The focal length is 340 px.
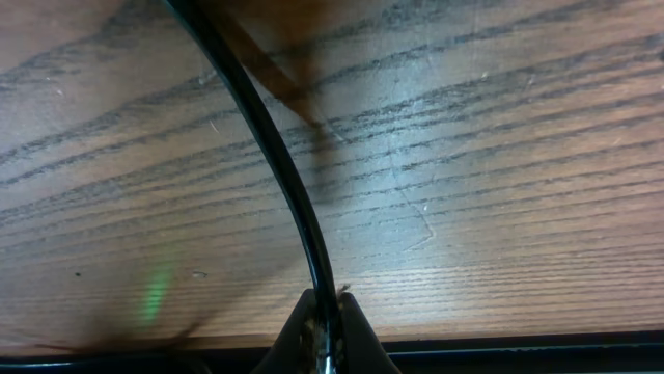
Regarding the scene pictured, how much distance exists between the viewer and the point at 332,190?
99 millimetres

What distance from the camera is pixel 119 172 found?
0.094m

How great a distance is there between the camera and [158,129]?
0.083 metres

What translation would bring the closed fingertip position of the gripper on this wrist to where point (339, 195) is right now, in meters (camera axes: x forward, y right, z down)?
(0.005, 0.003, -0.031)

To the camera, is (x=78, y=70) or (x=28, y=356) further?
(x=28, y=356)

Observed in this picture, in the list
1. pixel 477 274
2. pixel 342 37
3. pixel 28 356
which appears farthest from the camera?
pixel 28 356

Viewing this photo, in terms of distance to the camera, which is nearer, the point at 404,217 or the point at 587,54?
the point at 587,54

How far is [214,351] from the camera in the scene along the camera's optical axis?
20.9cm

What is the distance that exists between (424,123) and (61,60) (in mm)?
80

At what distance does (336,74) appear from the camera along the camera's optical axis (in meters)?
0.071

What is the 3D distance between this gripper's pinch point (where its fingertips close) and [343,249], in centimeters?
3.0

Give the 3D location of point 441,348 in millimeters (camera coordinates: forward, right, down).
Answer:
(191, 62, 92)

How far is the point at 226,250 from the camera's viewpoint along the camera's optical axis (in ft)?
0.406

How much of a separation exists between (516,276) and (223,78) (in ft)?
0.428

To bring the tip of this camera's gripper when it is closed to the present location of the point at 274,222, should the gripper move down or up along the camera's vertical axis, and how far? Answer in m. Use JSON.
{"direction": "up", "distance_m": 0.022}

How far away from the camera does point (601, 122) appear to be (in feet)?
0.259

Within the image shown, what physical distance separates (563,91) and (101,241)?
149mm

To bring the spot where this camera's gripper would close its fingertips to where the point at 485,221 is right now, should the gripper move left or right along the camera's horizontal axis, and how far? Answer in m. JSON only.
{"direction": "right", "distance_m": 0.050}

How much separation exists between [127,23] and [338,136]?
4.9 cm

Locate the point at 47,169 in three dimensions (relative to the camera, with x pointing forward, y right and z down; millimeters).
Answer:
(94, -80, -5)

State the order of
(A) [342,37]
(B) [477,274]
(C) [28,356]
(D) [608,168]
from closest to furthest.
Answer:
(A) [342,37] → (D) [608,168] → (B) [477,274] → (C) [28,356]

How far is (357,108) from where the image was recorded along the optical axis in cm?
7.8

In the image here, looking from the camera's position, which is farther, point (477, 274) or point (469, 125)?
point (477, 274)

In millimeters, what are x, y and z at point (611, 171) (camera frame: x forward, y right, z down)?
(91, 76, -4)

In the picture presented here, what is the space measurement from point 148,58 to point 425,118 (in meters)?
0.062

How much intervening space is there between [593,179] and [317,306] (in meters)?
0.083

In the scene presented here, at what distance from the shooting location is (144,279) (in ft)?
0.468
